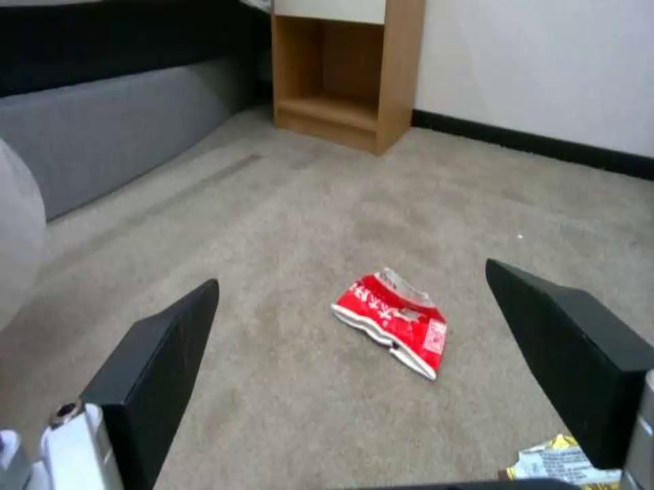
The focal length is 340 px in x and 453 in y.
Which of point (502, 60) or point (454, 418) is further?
point (502, 60)

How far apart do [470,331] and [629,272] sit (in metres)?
0.377

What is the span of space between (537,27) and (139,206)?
1.135 meters

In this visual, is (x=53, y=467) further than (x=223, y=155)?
No

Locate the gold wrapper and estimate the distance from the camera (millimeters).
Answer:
(559, 463), 355 millimeters

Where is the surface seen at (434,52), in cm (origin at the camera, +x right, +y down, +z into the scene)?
(36.8, -48.3, 113.8)

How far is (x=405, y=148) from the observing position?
1.067 m

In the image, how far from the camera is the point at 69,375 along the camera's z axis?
1.368 feet

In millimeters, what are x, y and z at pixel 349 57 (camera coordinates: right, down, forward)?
(88, -525, 1271)

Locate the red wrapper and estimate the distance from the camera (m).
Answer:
[394, 321], 0.492 m

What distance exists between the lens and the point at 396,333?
1.568 feet

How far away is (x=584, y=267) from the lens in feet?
2.064

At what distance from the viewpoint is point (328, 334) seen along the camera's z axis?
48.3 centimetres

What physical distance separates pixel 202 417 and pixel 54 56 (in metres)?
0.632

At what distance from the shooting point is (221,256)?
0.612 meters

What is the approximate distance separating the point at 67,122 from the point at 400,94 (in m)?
0.869

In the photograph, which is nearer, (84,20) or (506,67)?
(84,20)

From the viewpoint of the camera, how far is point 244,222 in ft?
2.308

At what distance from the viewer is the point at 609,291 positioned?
1.905 ft
